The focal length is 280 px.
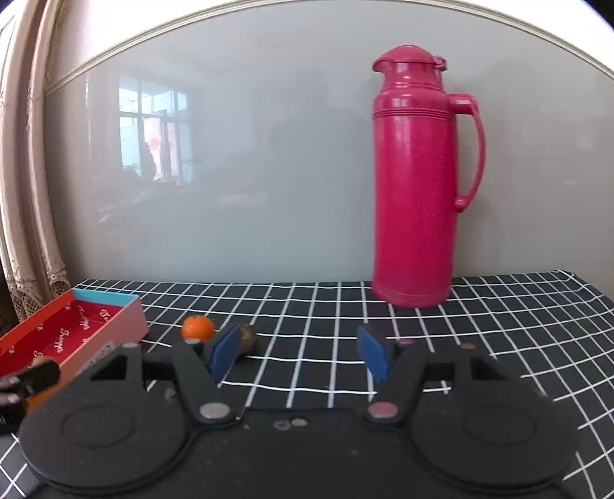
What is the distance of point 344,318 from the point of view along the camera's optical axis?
0.395m

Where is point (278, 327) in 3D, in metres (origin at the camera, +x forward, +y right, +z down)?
(0.379, -0.032, 0.089)

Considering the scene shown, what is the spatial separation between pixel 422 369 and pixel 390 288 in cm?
36.1

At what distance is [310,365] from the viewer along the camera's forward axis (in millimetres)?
306

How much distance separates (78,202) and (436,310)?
0.815 meters

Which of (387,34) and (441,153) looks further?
(387,34)

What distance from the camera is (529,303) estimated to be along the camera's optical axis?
1.191 feet

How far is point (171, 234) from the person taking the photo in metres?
0.544

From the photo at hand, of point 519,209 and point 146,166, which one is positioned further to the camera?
point 146,166

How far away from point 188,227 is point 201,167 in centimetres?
12.3

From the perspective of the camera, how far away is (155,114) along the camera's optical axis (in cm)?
46.5

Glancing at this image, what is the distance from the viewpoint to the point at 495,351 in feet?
0.925

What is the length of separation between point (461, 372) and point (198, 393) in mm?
71

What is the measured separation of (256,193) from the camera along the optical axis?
0.498 metres

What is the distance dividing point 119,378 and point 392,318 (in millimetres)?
362

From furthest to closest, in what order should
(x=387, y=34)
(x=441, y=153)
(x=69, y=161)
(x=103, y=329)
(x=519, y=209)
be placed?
1. (x=69, y=161)
2. (x=519, y=209)
3. (x=387, y=34)
4. (x=441, y=153)
5. (x=103, y=329)

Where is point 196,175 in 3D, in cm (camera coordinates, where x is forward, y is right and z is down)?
(50.0, -19.8, -16.3)

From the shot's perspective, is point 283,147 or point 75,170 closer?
point 283,147

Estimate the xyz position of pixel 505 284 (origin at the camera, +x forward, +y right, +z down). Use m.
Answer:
(0.433, 0.379, 0.042)

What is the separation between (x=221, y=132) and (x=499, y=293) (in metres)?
0.569

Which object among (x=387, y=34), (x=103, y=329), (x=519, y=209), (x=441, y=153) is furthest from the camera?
(x=519, y=209)

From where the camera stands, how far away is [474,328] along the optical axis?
1.088 feet

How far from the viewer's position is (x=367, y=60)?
39.5 centimetres
